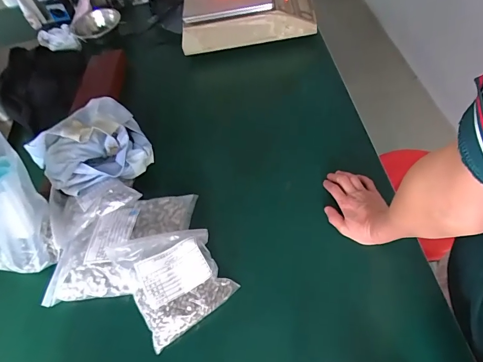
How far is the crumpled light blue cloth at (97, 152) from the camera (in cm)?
63.4
